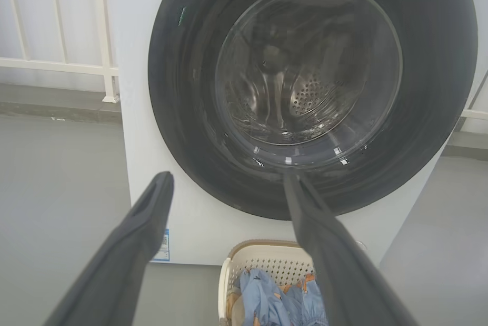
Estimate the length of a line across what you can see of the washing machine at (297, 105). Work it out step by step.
Actual span ~ 53.3 cm
Edge pixels: (121, 105), (464, 105)
Span in pixels = 464 - 121 = 343 px
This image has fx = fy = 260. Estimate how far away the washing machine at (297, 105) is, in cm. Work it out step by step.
Depth = focal length * actual span / span in pixels = 260 * 53.3 / 343 = 40.4 cm
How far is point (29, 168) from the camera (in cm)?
89.5
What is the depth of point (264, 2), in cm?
36.3
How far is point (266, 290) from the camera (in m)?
0.468
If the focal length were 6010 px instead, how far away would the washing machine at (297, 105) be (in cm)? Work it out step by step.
Depth = focal length * actual span / span in pixels = 6010 * 53.3 / 343 = 933.9 cm
